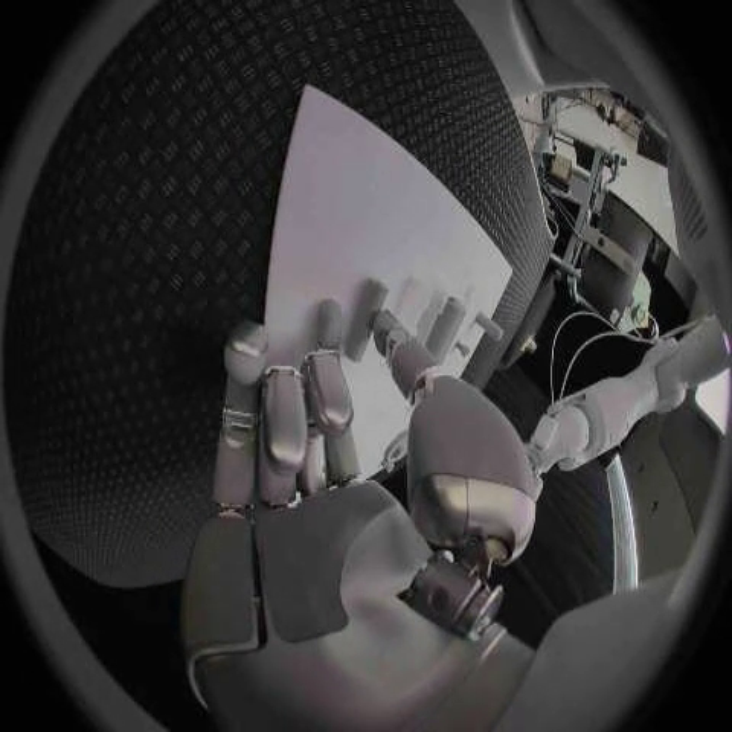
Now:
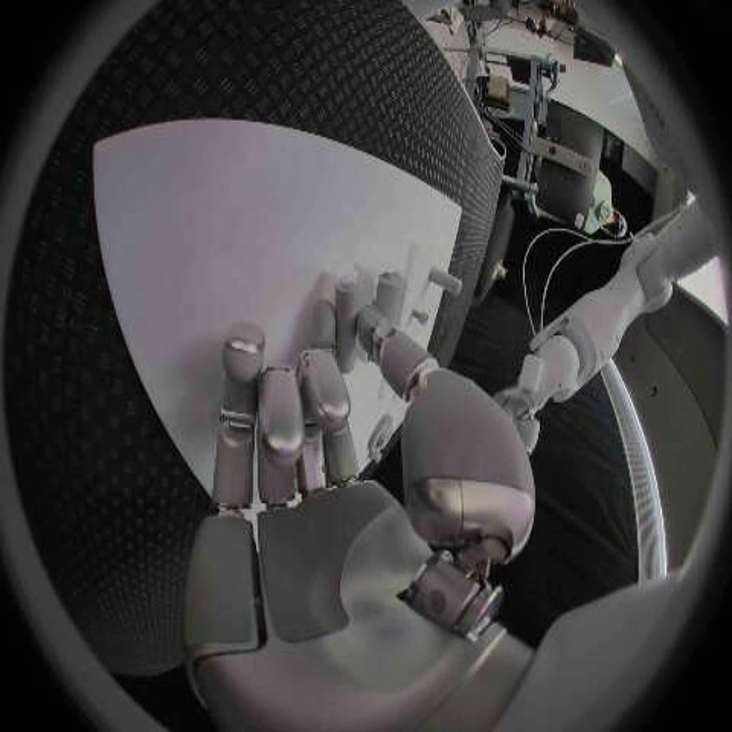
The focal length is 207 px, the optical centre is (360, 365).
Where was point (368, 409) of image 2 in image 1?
[399, 414]
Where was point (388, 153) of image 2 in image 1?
[470, 204]
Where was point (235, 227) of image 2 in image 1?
[369, 209]
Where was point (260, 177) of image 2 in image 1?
[393, 183]
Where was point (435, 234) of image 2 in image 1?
[487, 283]
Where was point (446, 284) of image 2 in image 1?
[488, 328]
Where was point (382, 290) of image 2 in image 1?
[446, 311]
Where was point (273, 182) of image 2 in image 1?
[400, 191]
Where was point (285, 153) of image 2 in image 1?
[412, 175]
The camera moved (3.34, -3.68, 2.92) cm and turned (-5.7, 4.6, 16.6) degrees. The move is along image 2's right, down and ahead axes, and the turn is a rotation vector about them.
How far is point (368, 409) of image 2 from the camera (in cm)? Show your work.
In image 1: (399, 414)
Lens distortion: too large to triangulate
Depth: about 28.8 cm
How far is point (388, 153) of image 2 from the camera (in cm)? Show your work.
In image 1: (470, 204)
Lens distortion: too large to triangulate
Depth: about 13.8 cm
